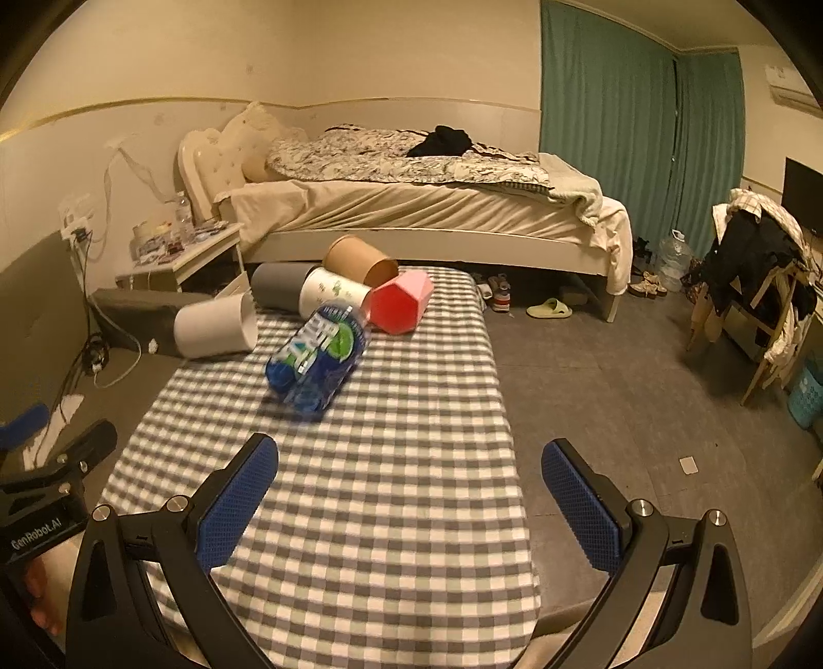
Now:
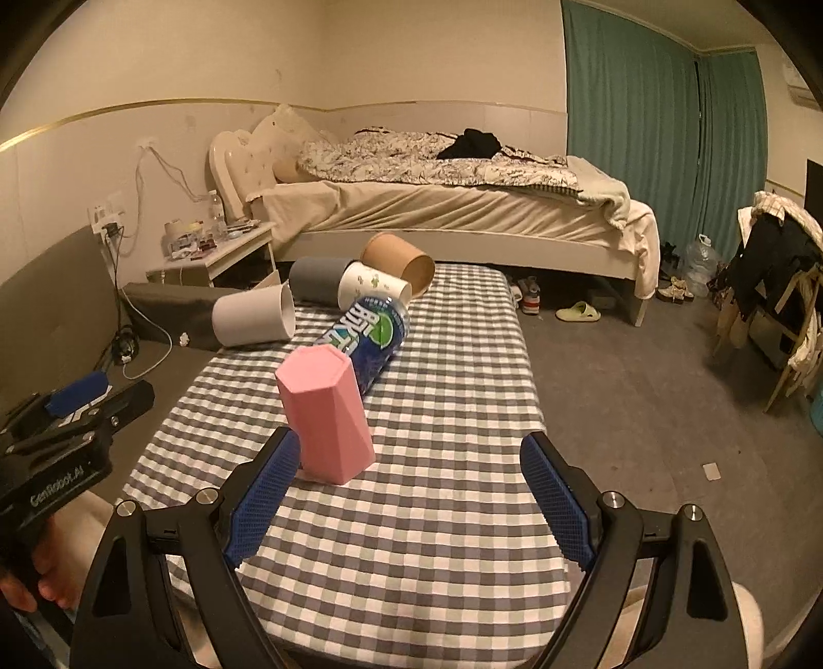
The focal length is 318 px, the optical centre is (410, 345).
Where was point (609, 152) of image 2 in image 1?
[582, 148]
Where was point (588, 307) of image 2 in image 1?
[559, 304]
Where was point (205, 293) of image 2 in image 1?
[172, 298]
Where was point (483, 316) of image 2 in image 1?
[449, 321]
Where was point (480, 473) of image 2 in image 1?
[444, 487]
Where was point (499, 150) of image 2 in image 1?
[470, 147]
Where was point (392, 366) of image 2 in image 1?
[354, 377]
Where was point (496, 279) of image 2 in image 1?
[462, 281]
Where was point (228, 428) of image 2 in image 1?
[192, 445]
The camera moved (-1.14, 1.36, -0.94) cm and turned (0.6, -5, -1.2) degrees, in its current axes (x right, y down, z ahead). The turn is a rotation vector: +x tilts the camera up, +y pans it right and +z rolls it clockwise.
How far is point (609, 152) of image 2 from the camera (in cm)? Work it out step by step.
In image 1: (582, 148)
Lens distortion: too large to triangulate
Estimated depth ≈ 203.5 cm
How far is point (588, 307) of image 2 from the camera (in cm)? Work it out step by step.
In image 1: (559, 304)
Lens distortion: too large to triangulate
Estimated depth ≈ 136.9 cm
